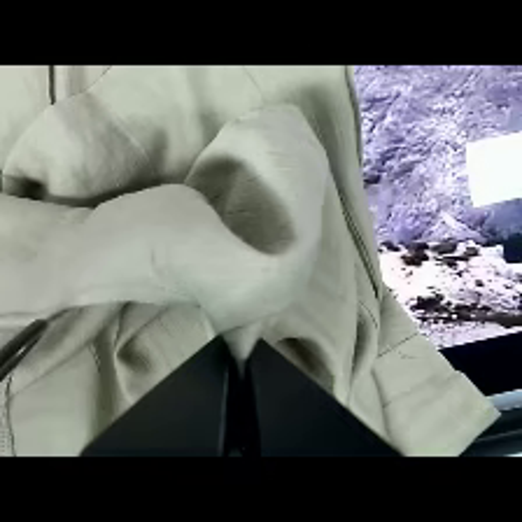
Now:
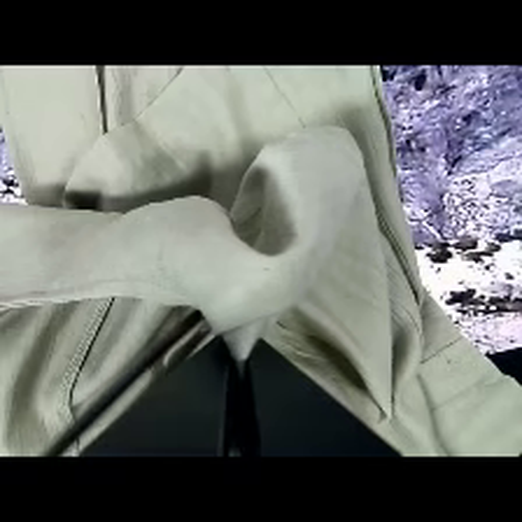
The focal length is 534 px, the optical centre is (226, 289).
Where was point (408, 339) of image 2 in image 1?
[366, 334]
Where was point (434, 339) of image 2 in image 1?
[390, 334]
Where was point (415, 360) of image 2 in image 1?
[371, 355]
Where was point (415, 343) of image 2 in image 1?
[373, 339]
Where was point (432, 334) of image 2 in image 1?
[388, 329]
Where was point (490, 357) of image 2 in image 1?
[443, 352]
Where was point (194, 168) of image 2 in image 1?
[150, 148]
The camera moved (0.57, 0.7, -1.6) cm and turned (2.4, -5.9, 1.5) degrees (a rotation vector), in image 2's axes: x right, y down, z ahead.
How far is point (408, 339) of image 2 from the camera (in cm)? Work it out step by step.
In image 1: (366, 334)
Lens distortion: small
With the camera's turn undone = (366, 334) rotated by (-2.4, 5.9, -1.5) degrees = (429, 354)
Parallax in x = 429 - 408 = 21 px
Pixels from centre = 429 - 226 = 203 px
Depth = (focal length * move right - pixels from centre * move ahead) / parallax = (534 * 0.57 - 203 * (-1.6)) / 21 = (304.38 - (-324.8)) / 21 = 629.18 / 21 = 30.0 cm
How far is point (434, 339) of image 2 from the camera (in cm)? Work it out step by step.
In image 1: (390, 334)
Lens distortion: small
With the camera's turn undone = (390, 334) rotated by (-2.4, 5.9, -1.5) degrees = (455, 354)
Parallax in x = 455 - 434 = 21 px
Pixels from centre = 455 - 226 = 229 px
Depth = (focal length * move right - pixels from centre * move ahead) / parallax = (534 * 0.57 - 229 * (-1.6)) / 21 = (304.38 - (-366.4)) / 21 = 670.78 / 21 = 31.9 cm
